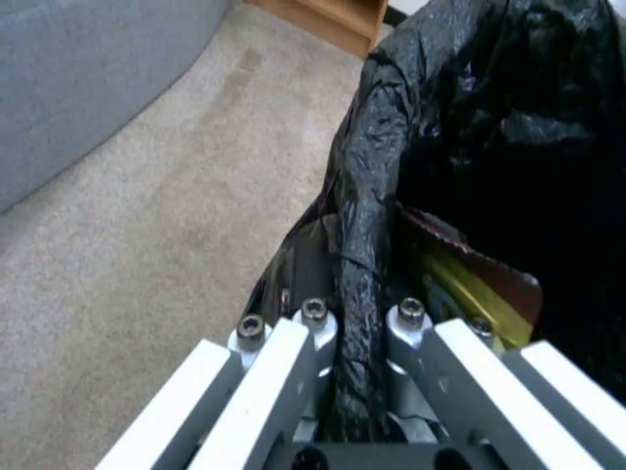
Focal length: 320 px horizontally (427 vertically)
Q1. Report the depth value at the spot at pixel <194, 212>.
A1. 495 mm

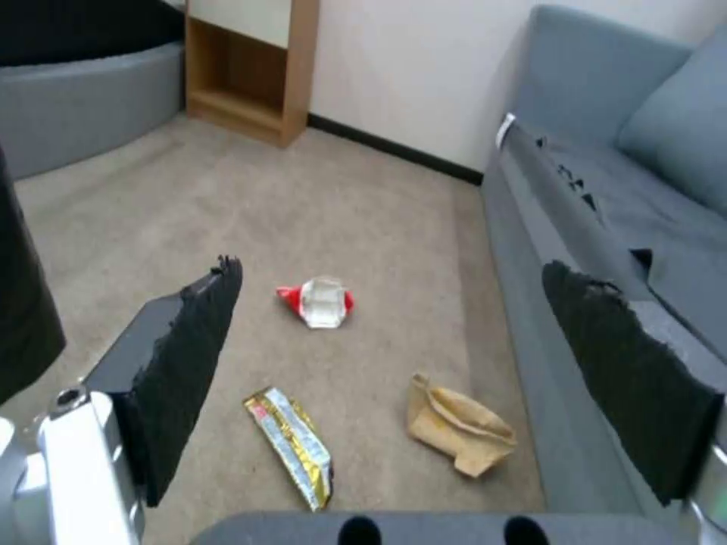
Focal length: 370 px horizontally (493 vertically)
Q2. Report the depth value at the red-and-white packet at <317, 301>.
A2. 760 mm

